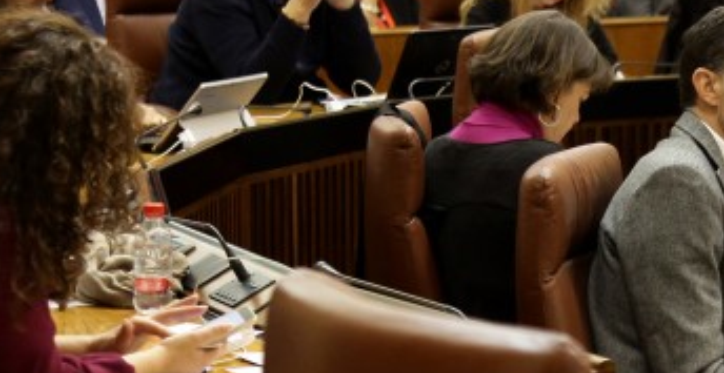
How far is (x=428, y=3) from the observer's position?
6977mm

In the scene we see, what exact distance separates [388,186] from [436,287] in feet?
0.68

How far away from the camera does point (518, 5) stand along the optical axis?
19.7 ft

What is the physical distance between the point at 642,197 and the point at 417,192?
71 centimetres

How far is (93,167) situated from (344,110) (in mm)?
2899

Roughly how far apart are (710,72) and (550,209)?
450 millimetres

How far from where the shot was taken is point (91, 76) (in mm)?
2560

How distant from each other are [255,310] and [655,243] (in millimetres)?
682

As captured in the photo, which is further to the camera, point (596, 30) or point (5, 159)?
point (596, 30)

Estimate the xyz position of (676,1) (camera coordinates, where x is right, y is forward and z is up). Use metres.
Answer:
(1.11, 7.03, 0.65)

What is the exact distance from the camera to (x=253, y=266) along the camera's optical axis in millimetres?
3454

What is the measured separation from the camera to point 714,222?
3015mm

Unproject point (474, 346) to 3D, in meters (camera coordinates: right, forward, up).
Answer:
(0.11, 1.97, -0.16)

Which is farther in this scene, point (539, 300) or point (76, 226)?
point (539, 300)

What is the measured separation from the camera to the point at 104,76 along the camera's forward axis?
2.57 meters

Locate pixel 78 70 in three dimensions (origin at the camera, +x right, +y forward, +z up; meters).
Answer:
(-0.36, 2.56, 0.15)

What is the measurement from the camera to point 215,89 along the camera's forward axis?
4747 mm

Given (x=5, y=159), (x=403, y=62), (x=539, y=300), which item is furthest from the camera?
(x=403, y=62)

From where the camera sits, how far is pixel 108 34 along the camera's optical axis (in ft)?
19.9

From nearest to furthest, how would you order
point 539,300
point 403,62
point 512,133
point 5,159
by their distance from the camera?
point 5,159, point 539,300, point 512,133, point 403,62

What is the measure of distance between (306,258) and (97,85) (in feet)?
9.37

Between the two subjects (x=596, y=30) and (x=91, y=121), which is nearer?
(x=91, y=121)

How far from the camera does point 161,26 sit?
6.07 meters
